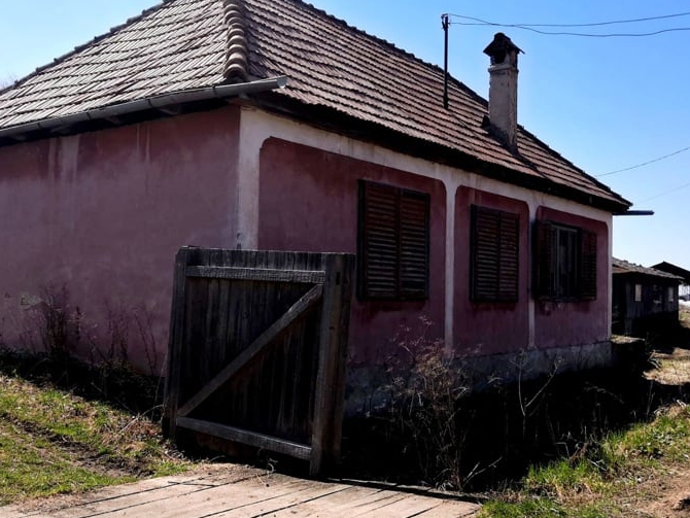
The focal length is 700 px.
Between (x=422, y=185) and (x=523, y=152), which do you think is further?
(x=523, y=152)

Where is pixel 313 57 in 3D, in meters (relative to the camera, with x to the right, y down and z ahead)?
(-0.41, -2.60, 9.07)

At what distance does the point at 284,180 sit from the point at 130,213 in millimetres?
1777

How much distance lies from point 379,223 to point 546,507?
4.74 metres

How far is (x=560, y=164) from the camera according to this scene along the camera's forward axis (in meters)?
14.3

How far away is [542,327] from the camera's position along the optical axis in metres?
12.2

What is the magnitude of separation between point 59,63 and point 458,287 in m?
6.96

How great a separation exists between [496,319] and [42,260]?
657 centimetres

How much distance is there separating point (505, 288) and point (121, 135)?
622 cm

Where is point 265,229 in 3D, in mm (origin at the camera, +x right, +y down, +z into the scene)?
(-807, -300, 7023)

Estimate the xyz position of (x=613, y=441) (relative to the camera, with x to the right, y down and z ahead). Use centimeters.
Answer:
(246, 168, 640)

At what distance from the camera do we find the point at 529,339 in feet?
38.6

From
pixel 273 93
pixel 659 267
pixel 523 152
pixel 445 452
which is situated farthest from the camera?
pixel 659 267

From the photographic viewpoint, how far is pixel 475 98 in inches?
591

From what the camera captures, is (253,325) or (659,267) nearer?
(253,325)

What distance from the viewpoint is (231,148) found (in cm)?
675

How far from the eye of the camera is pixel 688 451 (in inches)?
238

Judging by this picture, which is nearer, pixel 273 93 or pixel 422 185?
pixel 273 93

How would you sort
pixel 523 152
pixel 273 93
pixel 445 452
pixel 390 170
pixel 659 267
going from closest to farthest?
1. pixel 445 452
2. pixel 273 93
3. pixel 390 170
4. pixel 523 152
5. pixel 659 267

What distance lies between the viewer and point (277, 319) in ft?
17.7

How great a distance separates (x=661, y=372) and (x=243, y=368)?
11554 millimetres

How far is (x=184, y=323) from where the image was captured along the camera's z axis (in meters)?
5.97

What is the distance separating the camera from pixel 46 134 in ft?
27.4
